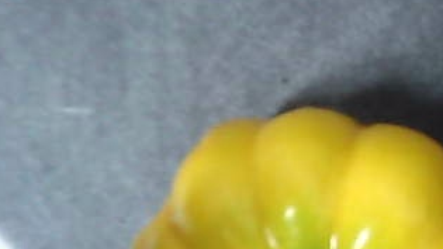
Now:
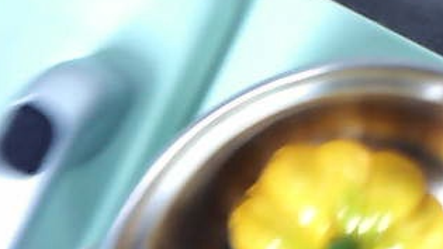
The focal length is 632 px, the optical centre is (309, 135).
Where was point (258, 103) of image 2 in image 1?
out of view
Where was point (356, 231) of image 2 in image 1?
moved
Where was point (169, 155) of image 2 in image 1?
out of view
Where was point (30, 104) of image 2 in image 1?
out of view
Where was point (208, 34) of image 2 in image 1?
out of view
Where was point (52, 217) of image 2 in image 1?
out of view
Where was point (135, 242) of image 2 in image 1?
out of view
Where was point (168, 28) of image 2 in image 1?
out of view
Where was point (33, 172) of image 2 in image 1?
out of view
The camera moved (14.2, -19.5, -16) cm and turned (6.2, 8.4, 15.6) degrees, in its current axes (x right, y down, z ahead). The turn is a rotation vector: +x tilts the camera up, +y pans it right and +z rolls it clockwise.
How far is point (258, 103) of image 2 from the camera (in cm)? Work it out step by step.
Same point in image 1: out of view, so can't triangulate
Estimated depth ≈ 16.8 cm
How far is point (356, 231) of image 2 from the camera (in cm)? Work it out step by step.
Same point in image 1: it moved, so can't triangulate
Estimated depth ≈ 20.0 cm
